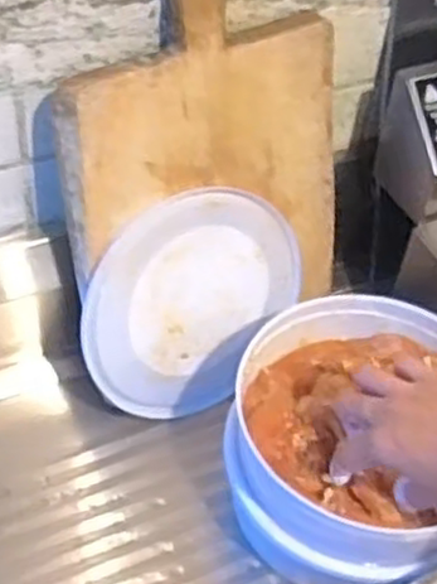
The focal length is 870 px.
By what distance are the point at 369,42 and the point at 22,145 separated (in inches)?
12.69

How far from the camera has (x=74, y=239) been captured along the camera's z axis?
0.68 meters

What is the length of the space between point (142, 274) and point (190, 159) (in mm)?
101

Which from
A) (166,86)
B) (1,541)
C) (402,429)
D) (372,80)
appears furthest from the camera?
(372,80)

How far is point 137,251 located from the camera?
0.70m

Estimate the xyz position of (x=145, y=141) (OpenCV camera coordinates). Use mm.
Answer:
(-56, -114, 654)

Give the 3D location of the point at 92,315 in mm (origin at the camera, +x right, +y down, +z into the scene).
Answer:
(-102, 19, 700)

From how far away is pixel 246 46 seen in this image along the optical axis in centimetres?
66.3

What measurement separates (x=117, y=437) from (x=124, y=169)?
0.832 ft

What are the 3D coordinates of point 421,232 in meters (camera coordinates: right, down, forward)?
(0.178, -0.052, 0.767)

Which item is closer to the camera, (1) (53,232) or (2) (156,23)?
(2) (156,23)

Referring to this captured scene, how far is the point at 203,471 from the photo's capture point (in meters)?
0.76

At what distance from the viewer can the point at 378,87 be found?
80.7 cm

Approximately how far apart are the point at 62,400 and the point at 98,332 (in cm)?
11.8

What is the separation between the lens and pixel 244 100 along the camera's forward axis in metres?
0.69

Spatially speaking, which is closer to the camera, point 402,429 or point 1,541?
point 402,429

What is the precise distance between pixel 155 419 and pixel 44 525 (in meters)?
0.13

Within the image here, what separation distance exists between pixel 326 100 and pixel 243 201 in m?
0.11

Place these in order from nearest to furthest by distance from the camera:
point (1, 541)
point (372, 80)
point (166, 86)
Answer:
point (166, 86) < point (1, 541) < point (372, 80)

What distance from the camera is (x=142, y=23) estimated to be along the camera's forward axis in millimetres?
641

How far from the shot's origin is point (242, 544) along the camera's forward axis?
72.3 centimetres

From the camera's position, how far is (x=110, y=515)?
0.74 meters

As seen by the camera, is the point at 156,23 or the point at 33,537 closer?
the point at 156,23
